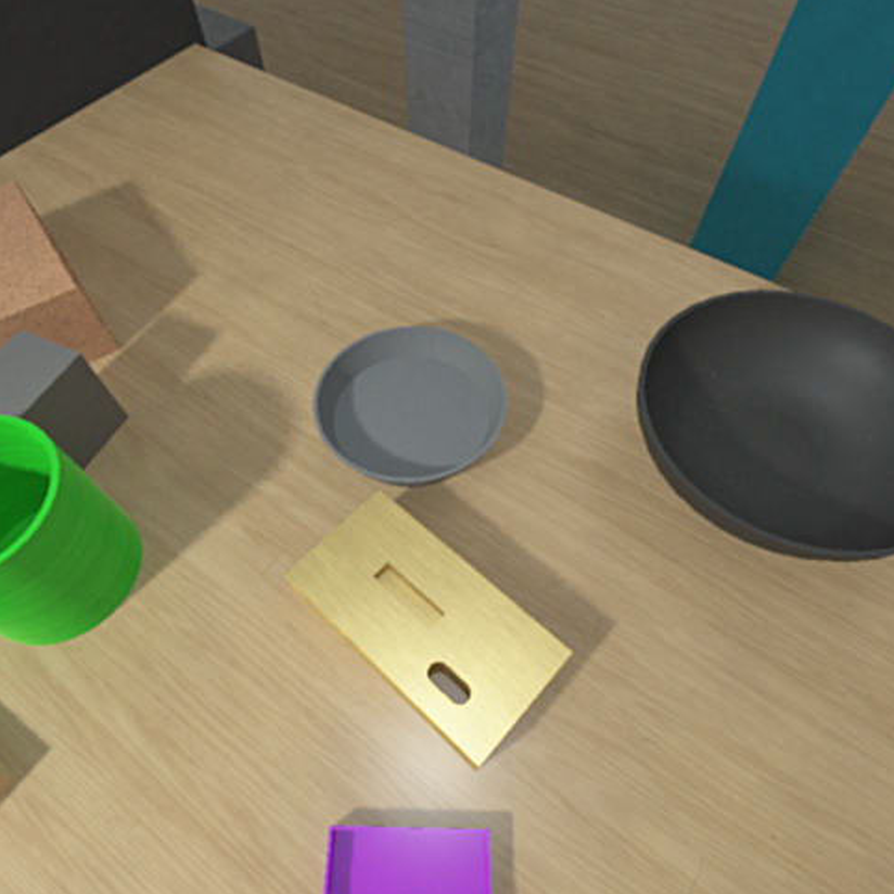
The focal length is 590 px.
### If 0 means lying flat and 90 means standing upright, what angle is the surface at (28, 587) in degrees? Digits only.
90

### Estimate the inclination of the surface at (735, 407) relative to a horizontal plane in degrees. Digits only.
3

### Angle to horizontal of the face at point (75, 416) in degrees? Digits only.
90

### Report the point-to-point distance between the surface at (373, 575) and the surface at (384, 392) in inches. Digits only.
4.9

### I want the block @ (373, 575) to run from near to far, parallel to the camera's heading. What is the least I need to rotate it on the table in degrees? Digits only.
49

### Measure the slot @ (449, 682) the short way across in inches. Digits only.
0.4

